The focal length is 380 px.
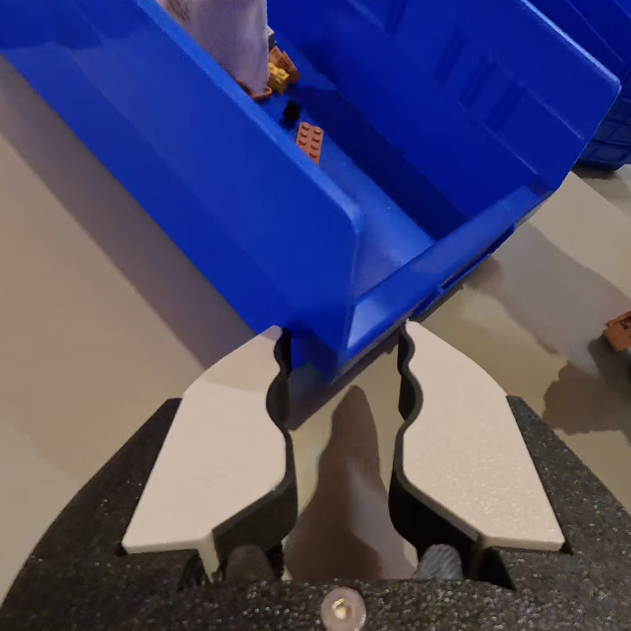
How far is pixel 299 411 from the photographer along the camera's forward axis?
0.16 m

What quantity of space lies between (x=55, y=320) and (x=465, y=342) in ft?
0.65

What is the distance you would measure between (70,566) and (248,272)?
3.98 inches

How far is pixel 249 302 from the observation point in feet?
0.51

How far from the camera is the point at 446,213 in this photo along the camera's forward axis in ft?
0.84

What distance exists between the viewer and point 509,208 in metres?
0.19

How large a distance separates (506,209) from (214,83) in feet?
0.48

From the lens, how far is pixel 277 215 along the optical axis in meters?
0.11

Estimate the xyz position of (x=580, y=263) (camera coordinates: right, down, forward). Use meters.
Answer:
(0.212, -0.040, 0.287)

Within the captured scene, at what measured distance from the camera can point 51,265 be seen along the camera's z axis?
171 millimetres

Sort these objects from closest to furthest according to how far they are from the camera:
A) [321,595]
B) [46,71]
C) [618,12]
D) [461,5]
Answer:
[321,595] → [46,71] → [461,5] → [618,12]

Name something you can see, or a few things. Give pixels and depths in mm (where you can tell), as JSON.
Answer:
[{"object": "blue bin", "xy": [189, 126], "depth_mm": 123}, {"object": "brown plate", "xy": [310, 141]}]

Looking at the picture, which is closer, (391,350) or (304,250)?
(304,250)

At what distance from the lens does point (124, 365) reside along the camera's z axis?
0.509 feet

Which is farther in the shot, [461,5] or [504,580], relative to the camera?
[461,5]

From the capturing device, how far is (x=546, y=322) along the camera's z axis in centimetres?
24.0

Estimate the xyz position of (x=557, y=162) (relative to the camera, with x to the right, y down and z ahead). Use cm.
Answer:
(13.4, -8.2, 20.5)

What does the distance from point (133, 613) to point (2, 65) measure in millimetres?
277
